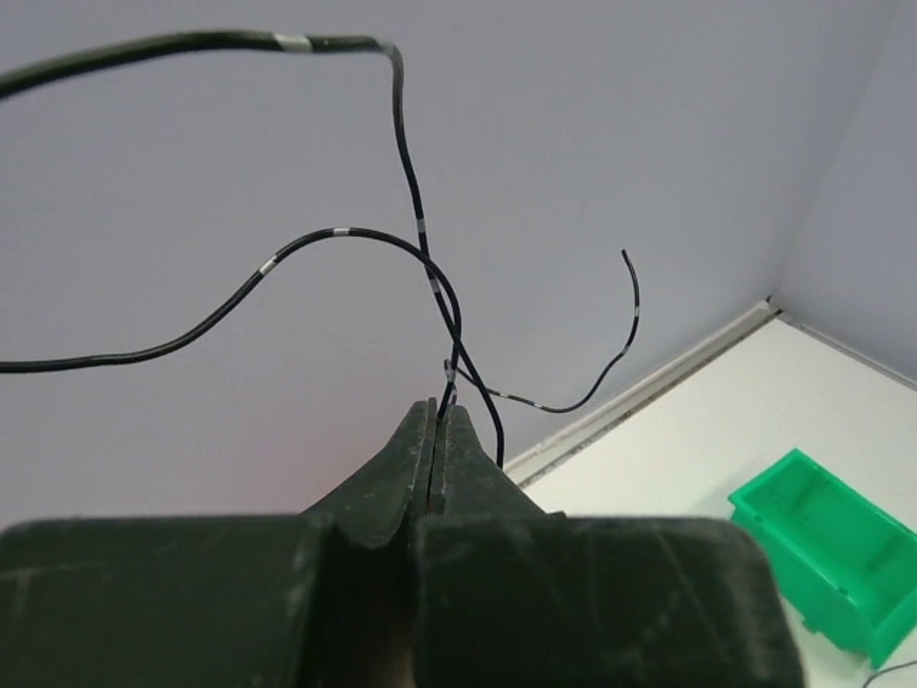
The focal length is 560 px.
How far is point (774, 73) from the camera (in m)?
0.61
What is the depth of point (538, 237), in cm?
52.5
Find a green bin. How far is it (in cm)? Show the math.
Pixel: (841, 558)
Endpoints: (792, 603), (866, 500)
Size in pixels = √((866 - 792)² + (603 - 500)²) = 127 px
Real size ≈ 13.3 cm
Depth = focal length · real size / size in pixels = 560 · 13.3 / 127 = 58.6 cm
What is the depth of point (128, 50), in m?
0.27
